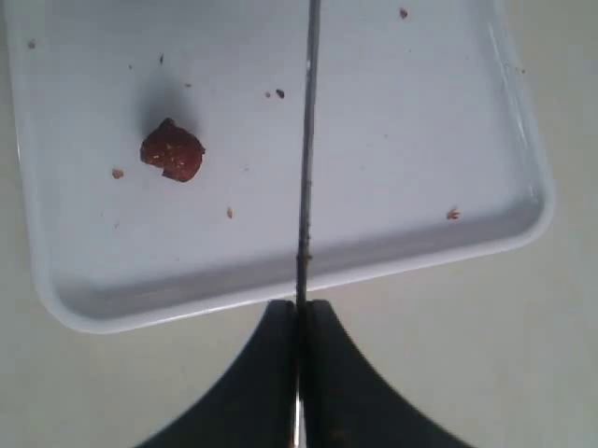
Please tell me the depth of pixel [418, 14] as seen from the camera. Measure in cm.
Estimated at 26 centimeters.
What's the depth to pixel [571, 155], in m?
0.26 meters from the camera.
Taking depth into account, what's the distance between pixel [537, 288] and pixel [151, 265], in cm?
Around 20 centimeters, point to point.
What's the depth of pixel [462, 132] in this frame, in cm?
Maybe 25 centimeters.
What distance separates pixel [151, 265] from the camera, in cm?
Depth: 22 centimeters.
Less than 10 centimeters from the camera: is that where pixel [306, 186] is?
no
